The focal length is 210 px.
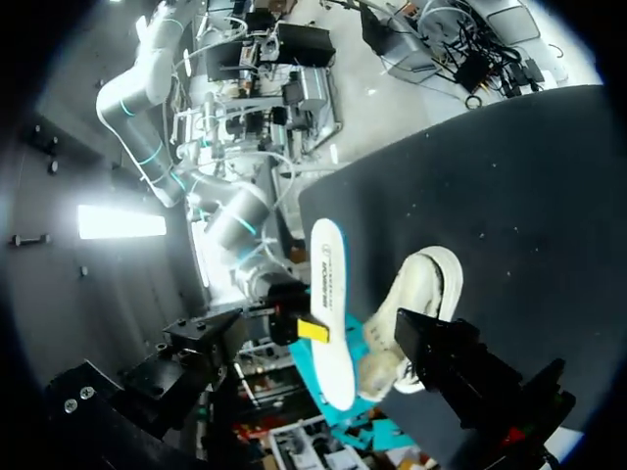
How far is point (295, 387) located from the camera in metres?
3.454

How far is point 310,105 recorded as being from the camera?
65.40 inches

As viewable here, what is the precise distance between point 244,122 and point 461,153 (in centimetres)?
362.3

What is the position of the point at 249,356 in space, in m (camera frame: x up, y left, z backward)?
(-2.758, 1.654, -4.164)

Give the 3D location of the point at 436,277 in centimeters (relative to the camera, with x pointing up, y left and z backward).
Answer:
(-4.0, -12.8, -19.8)

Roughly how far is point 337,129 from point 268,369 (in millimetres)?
4657

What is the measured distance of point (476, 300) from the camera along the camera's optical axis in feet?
0.620

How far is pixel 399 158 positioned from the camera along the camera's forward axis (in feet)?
0.898

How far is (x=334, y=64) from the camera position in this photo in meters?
1.452

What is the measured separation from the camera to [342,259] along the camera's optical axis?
7.28 inches

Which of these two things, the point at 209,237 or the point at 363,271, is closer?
the point at 209,237

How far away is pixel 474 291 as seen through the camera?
19.2 cm

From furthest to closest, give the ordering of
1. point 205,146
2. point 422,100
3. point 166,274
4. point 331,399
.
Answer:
point 166,274, point 205,146, point 422,100, point 331,399

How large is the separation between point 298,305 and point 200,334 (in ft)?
0.775

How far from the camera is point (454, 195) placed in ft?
0.665

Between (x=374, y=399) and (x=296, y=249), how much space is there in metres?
1.254

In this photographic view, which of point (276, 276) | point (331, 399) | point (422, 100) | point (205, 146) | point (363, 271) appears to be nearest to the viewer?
point (331, 399)

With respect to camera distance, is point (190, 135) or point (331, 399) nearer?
point (331, 399)

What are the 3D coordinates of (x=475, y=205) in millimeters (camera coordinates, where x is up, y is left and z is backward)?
(39, -171, -177)

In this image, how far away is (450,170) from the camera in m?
0.199

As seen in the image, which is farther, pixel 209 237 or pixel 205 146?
pixel 205 146

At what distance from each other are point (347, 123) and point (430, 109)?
93.1 cm

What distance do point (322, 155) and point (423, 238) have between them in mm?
2100
